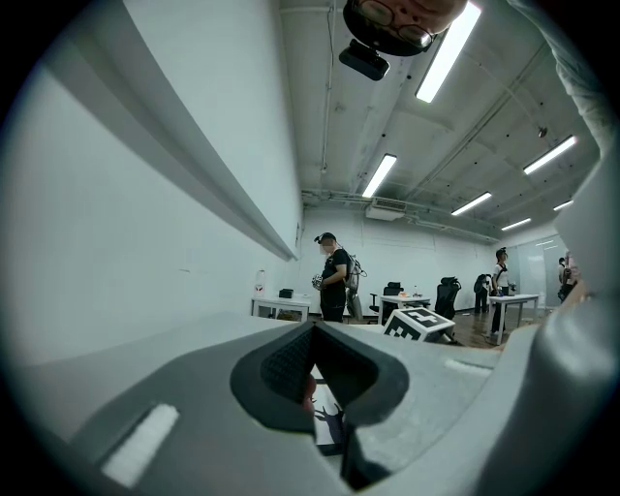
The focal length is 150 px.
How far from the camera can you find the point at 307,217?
3.961m

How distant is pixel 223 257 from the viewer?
0.854m

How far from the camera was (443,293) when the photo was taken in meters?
2.332

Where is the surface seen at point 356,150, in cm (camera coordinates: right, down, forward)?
(81.9, -179.0, 229.1)

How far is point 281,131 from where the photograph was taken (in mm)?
1281

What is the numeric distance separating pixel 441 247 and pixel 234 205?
18.352 feet

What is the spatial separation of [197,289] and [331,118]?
2.587 metres

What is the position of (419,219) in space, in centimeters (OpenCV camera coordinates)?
(302.6, -84.0, 350.7)

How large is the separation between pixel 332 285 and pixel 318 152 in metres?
2.224

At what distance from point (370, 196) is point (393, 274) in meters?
2.264

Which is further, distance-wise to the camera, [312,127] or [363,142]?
[363,142]

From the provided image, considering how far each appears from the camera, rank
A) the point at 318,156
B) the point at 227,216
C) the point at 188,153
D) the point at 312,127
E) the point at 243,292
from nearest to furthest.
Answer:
the point at 188,153 < the point at 227,216 < the point at 243,292 < the point at 312,127 < the point at 318,156

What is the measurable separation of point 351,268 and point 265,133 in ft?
4.896

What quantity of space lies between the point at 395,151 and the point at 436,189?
1.833m

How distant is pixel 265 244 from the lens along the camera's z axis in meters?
1.670

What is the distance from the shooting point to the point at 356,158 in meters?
2.464

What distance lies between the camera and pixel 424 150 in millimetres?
1999

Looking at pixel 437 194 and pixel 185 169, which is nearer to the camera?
pixel 185 169

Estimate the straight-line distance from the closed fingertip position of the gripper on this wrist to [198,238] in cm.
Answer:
77.2

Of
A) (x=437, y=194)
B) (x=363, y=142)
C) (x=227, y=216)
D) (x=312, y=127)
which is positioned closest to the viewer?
(x=227, y=216)

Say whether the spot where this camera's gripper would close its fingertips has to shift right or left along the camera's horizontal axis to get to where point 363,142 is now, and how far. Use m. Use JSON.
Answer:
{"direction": "right", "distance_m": 0.874}

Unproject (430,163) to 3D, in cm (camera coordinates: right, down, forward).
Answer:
(241.1, -175.2, 222.4)

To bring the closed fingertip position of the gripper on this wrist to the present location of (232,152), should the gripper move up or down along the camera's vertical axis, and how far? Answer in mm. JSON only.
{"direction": "up", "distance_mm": 533}

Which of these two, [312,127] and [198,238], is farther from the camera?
[312,127]

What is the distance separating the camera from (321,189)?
3.207m

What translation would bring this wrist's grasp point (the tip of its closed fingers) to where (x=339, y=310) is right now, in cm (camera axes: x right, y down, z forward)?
(29.1, 60.3, 137.6)

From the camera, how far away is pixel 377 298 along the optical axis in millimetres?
3527
